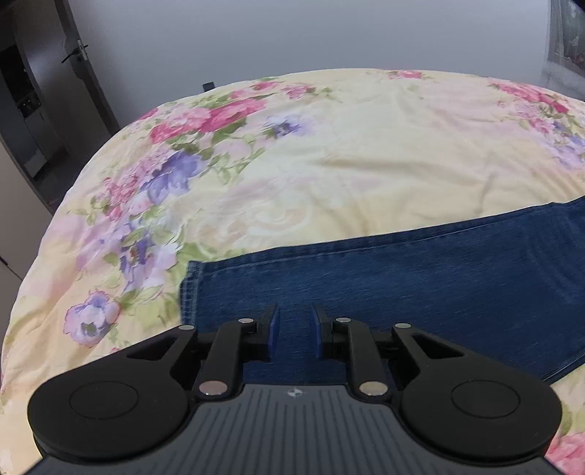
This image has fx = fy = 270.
is the jeans at 420,277 further away than 0.5m from cam
A: No
B: Yes
A
Need depth of the floral bed at 329,164 from the camera.
A: 0.331m
B: 0.534m
C: 0.861m
D: 0.206m
A
Depth of the spot at 105,193 from the viewer?
A: 0.382m
B: 3.023m
C: 0.761m
D: 1.517m
A
From this vantage point, how far off is the spot at 479,271?
A: 0.109m
B: 0.219m
C: 0.054m
B
Say the depth of the spot at 480,255.
A: 0.925m
B: 1.861m
C: 0.228m
D: 0.460m
C
The spot at 508,115 or the spot at 465,279: which one is farther away from the camera?
A: the spot at 465,279
B: the spot at 508,115
B
